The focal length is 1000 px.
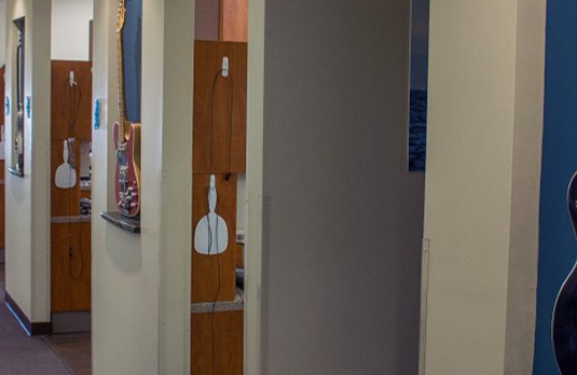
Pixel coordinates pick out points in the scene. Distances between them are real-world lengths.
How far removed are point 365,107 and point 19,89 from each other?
5212 millimetres

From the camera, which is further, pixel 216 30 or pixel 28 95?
pixel 28 95

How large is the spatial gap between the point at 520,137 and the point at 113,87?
3575mm

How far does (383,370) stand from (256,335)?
0.57m

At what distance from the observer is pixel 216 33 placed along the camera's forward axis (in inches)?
208

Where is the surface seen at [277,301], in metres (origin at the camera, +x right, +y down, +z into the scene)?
(-0.04, 0.40, 3.54)

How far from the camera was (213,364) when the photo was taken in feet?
15.3

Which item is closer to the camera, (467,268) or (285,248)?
(467,268)

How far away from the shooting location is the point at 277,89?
3458 mm

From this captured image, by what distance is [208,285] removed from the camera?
465 cm

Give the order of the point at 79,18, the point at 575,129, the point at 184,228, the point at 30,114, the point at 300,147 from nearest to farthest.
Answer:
the point at 575,129 → the point at 300,147 → the point at 184,228 → the point at 30,114 → the point at 79,18

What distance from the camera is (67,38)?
1255 centimetres

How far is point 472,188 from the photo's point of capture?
7.83 ft

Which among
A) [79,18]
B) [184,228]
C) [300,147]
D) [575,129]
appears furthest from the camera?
[79,18]

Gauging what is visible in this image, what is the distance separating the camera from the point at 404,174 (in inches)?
148

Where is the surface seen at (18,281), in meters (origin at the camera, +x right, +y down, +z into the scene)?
(-2.15, 0.75, 8.05)

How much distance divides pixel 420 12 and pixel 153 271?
5.80ft

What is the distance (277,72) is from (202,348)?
65.7 inches

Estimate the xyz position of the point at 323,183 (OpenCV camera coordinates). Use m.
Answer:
(0.12, -0.01, 3.60)

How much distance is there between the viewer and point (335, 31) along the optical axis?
140 inches

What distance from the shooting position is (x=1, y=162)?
1075 cm

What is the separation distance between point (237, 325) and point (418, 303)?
1120 millimetres

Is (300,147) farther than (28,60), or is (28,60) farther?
(28,60)
